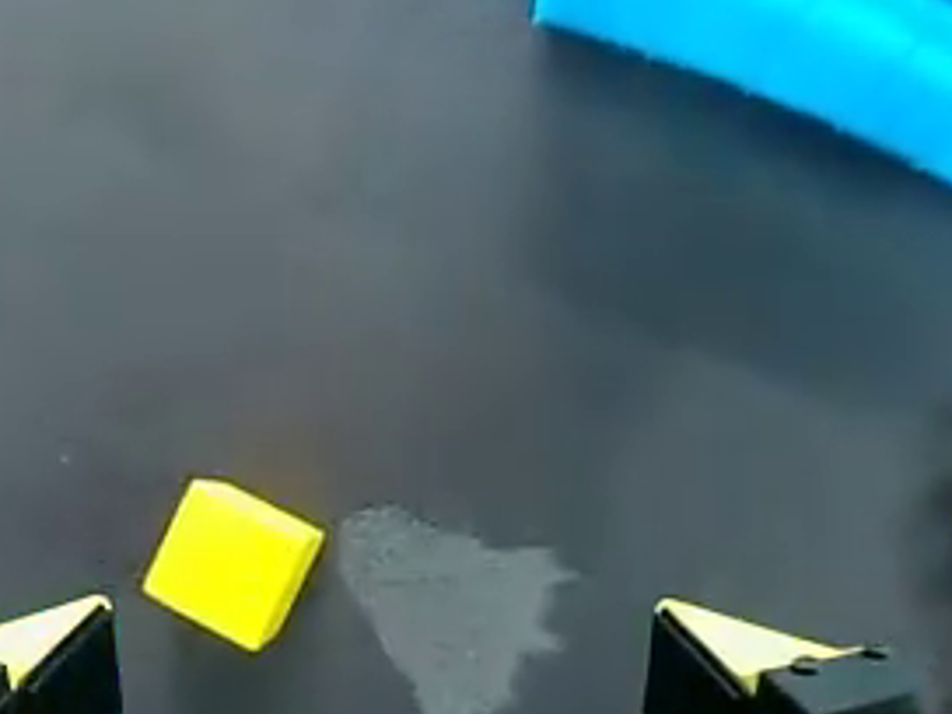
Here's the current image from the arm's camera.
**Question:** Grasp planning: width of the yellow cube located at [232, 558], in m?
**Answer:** Approximately 0.032 m.

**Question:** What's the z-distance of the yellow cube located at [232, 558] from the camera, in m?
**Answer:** Approximately 0.158 m.

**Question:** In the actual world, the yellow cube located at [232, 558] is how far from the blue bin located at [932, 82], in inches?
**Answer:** Approximately 9.0 in.

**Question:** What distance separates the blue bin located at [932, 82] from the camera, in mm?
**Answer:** Approximately 159 mm.

